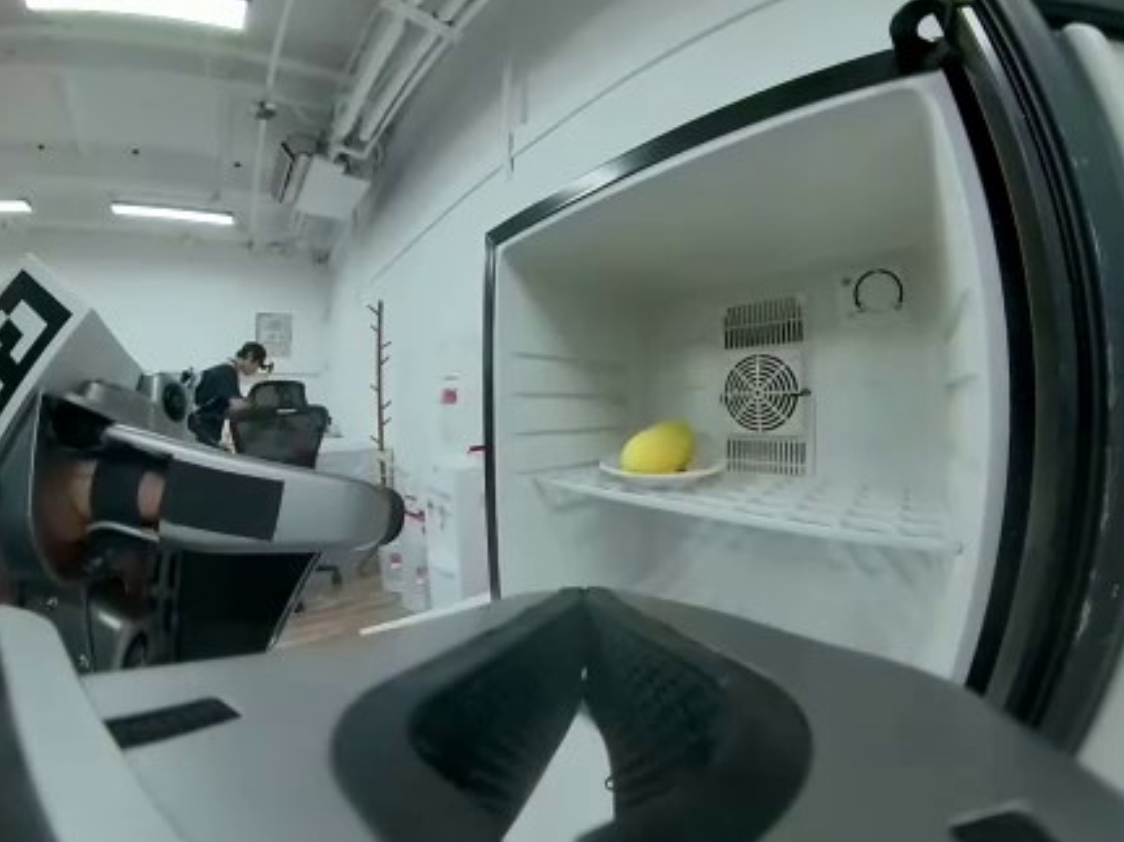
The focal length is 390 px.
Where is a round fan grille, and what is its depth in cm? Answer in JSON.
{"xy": [762, 394], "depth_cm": 39.7}
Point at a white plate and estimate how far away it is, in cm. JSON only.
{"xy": [663, 473], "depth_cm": 33.9}
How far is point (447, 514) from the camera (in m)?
1.36
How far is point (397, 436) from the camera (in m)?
2.47
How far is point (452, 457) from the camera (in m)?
1.45
